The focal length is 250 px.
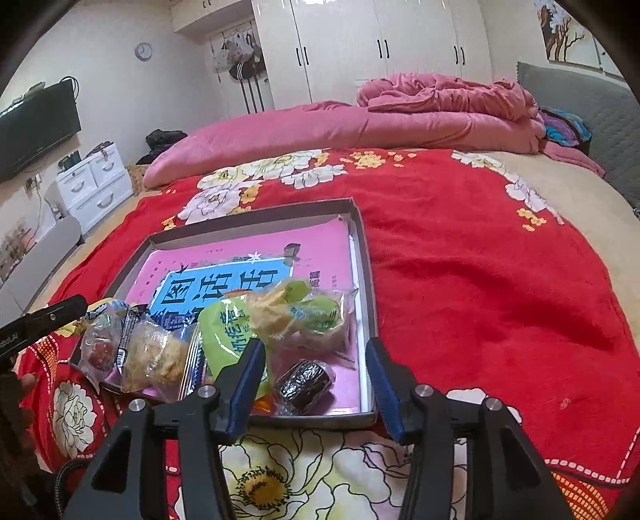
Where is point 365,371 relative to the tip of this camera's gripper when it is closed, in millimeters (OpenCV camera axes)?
(30, 22, 19)

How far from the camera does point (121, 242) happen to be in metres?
0.379

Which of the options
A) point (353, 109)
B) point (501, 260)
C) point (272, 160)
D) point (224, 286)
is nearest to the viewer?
point (501, 260)

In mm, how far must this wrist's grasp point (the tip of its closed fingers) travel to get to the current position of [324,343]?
23

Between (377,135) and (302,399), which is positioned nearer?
(302,399)

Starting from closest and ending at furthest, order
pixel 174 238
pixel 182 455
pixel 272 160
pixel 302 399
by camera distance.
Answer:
pixel 182 455
pixel 302 399
pixel 174 238
pixel 272 160

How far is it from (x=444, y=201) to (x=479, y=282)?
0.455 ft

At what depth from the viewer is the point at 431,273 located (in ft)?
0.629

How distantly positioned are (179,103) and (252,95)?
1.007 m

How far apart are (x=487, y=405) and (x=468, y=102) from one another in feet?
2.831

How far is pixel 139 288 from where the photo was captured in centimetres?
26.2

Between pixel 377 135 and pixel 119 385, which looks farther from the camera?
pixel 377 135

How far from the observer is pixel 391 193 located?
29.5 centimetres

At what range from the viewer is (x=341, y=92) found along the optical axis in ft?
6.305

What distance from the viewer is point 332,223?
0.882ft

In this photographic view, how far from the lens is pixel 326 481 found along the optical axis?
0.103 metres

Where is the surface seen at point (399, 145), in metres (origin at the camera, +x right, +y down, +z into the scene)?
(0.212, -0.345, 0.538)

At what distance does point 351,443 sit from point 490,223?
0.257 metres

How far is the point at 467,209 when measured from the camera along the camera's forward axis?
24.7cm

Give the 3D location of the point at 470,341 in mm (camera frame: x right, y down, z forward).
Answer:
(112, 45, 151)

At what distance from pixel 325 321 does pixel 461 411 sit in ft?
0.331

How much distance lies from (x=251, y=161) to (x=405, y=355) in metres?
0.582

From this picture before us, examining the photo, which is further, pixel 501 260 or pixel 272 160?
pixel 272 160

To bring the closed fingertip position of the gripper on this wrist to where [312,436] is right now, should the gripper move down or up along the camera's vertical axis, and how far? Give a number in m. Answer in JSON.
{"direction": "down", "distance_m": 0.057}

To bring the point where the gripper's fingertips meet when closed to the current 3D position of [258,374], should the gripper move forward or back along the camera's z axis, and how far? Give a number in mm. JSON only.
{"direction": "back", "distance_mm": 30}

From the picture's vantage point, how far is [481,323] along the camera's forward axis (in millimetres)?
159

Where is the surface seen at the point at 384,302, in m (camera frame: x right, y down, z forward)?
(0.053, 0.017, 0.189)
